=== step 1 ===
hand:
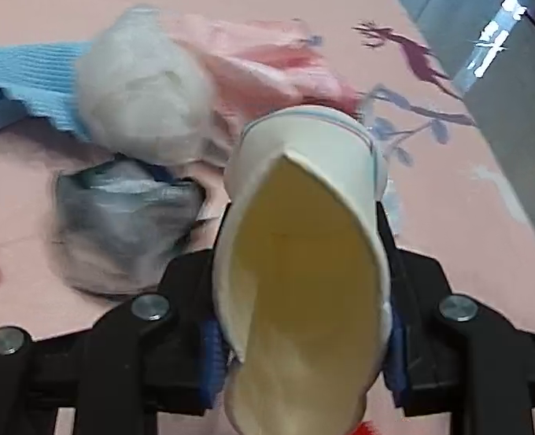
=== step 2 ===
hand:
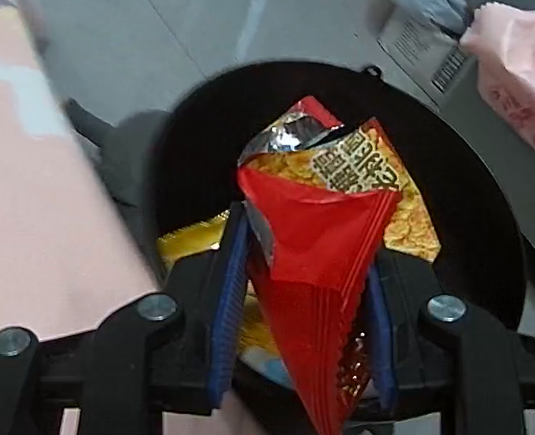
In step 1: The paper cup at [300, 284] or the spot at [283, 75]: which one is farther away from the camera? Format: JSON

{"estimate": "spot at [283, 75]"}

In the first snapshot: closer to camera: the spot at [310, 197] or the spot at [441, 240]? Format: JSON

{"estimate": "spot at [310, 197]"}

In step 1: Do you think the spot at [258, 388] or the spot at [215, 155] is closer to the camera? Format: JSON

{"estimate": "spot at [258, 388]"}

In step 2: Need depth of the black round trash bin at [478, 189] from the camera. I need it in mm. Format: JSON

{"estimate_mm": 296}

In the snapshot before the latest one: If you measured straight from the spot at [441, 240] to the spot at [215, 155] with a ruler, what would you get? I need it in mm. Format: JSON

{"estimate_mm": 166}

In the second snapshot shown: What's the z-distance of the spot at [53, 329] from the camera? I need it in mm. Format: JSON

{"estimate_mm": 179}

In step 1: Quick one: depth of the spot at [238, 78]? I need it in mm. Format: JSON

{"estimate_mm": 245}

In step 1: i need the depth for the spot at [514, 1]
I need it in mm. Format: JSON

{"estimate_mm": 1836}

